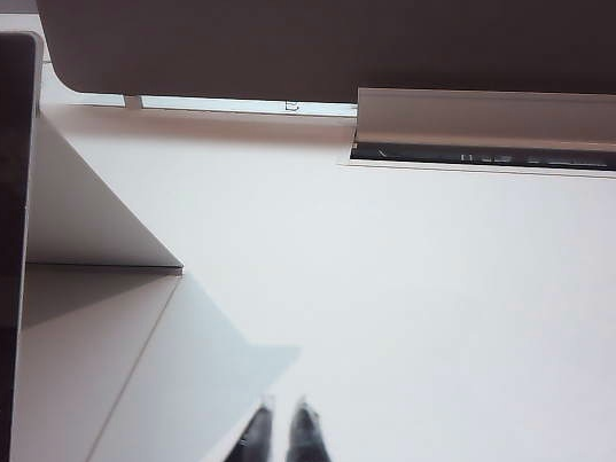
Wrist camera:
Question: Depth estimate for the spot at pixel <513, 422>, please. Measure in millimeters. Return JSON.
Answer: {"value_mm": 280}

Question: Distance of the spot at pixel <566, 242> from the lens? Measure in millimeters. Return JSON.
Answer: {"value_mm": 431}

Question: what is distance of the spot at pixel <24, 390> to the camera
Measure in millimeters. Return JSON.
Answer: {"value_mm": 314}

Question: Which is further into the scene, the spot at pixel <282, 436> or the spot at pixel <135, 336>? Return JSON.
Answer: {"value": "spot at pixel <135, 336>"}

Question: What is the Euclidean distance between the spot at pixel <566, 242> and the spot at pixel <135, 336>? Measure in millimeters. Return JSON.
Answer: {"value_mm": 344}

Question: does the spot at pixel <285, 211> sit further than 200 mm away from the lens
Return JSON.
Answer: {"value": true}

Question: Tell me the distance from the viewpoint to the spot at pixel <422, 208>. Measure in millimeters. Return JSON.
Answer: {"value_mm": 489}

